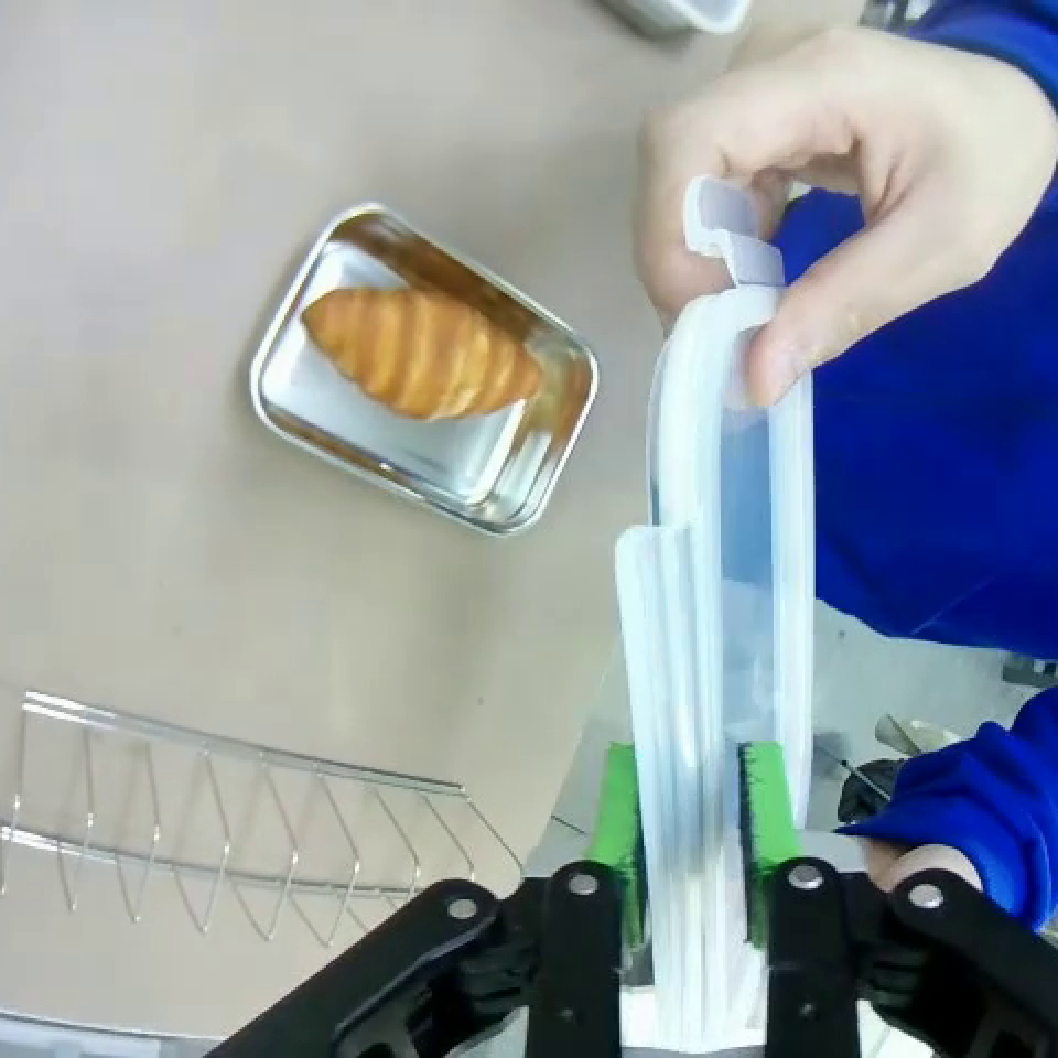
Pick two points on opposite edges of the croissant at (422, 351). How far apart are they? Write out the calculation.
True size ≈ 7.1 cm
Endpoints: (422, 289), (422, 417)
Size in pixels = 417 - 289 = 128 px
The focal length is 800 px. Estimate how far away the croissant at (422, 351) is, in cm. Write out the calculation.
Distance = focal length · true size / size in pixels = 800 · 7.1 / 128 = 44.4 cm
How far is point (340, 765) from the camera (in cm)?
46.6
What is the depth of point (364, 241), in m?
0.395
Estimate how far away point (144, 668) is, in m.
0.380
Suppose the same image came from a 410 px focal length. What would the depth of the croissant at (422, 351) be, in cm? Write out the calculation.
Distance = focal length · true size / size in pixels = 410 · 7.1 / 128 = 22.7 cm
